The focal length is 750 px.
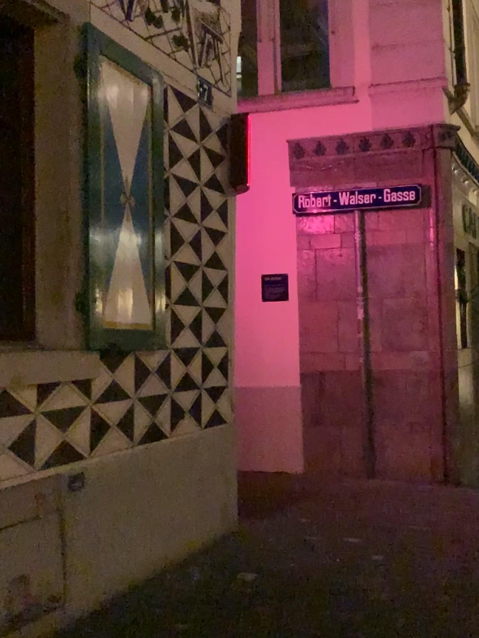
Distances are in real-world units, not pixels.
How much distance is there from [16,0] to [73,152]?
713 mm

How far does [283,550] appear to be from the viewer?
182 inches

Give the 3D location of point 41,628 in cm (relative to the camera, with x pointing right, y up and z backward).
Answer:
(-86, -135, -333)

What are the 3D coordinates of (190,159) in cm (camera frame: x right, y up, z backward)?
(-30, 99, -470)

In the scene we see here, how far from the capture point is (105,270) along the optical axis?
385 centimetres

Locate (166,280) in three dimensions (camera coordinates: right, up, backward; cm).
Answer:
(-43, 22, -439)

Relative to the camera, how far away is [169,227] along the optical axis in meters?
4.44

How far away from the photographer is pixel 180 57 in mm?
4631

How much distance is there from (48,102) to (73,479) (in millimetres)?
1825

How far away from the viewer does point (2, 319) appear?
12.6 ft

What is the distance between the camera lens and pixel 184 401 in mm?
4647

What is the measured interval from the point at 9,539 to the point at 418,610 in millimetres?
1911

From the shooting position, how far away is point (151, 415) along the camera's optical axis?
429 cm

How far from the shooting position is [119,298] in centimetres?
393

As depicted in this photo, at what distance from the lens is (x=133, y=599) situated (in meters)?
3.78

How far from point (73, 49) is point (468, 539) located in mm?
3716
